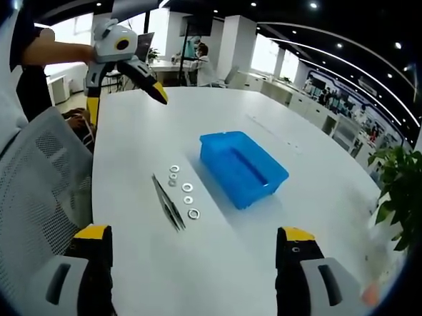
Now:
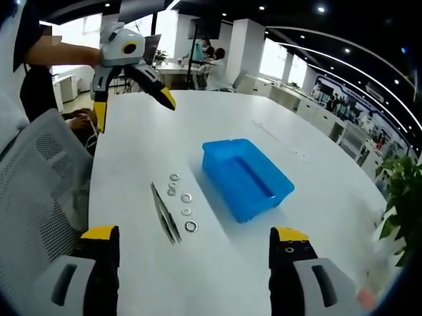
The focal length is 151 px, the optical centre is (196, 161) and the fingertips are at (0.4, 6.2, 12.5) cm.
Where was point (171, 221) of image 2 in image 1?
[174, 210]
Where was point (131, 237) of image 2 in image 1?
[135, 228]
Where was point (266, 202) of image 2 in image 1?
[263, 190]
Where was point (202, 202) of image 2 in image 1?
[202, 191]
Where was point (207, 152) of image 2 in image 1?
[204, 144]
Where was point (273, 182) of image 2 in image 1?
[268, 171]
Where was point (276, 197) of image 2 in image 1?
[272, 184]
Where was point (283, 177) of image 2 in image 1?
[277, 166]
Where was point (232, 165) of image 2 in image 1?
[229, 157]
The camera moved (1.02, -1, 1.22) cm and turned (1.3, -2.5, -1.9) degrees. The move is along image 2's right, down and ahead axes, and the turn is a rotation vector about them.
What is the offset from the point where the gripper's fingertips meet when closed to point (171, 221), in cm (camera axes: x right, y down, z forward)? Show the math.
Same point in image 1: (174, 210)
Lens distortion: small
Corrected for the turn = (174, 210) rotated by (-1.3, 2.5, 1.9) degrees = (179, 213)
Parallax in x = 179 - 171 = 8 px, too small to triangulate
Estimated depth ~ 22.0 cm
Right of the camera ~ -4.0 cm
Down from the camera ~ 9.5 cm
Offset = (right, down, depth) - fingertips = (-4.0, 9.5, 22.0) - (0.4, 6.2, 12.5) = (-4.4, 3.3, 9.5) cm
Between the fingers? no
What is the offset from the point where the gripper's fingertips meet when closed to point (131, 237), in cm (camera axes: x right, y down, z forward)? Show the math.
Same point in image 1: (135, 228)
Lens distortion: too large to triangulate
Estimated depth ~ 18.6 cm
Right of the camera ~ -9.6 cm
Down from the camera ~ 11.3 cm
Offset = (right, down, depth) - fingertips = (-9.6, 11.3, 18.6) - (0.4, 6.2, 12.5) = (-10.0, 5.1, 6.1) cm
Between the fingers? no
